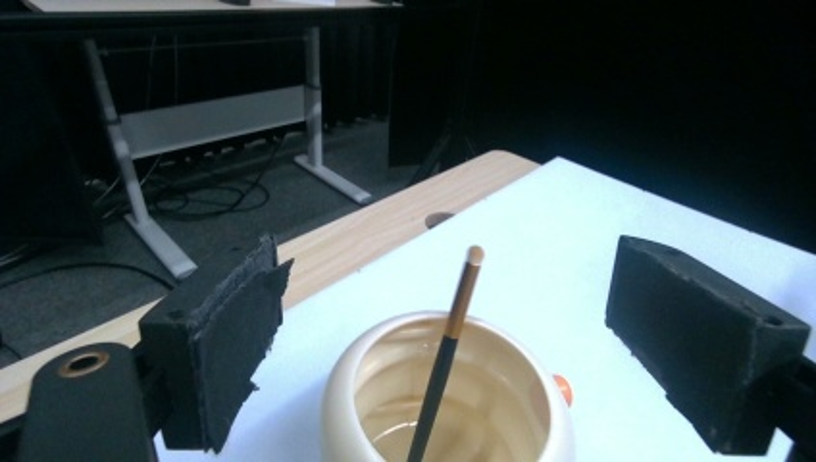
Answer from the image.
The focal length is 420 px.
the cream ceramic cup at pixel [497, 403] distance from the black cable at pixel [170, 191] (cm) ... 184
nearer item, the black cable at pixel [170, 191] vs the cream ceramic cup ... cream ceramic cup
